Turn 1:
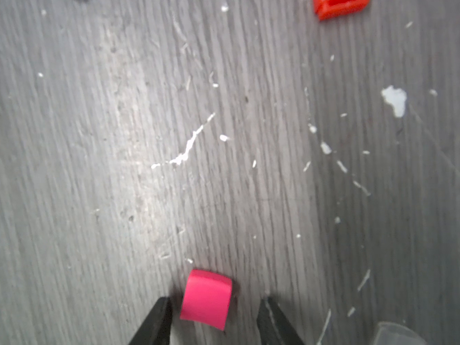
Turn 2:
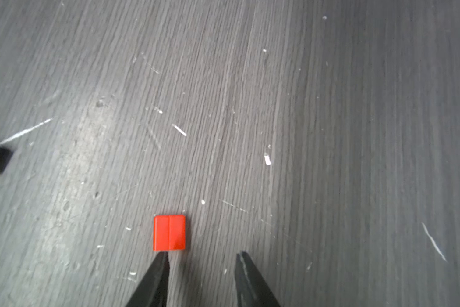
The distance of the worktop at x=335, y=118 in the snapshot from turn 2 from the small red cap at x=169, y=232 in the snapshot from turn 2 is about 5.0 inches.
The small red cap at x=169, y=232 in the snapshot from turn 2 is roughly 0.7 inches across.
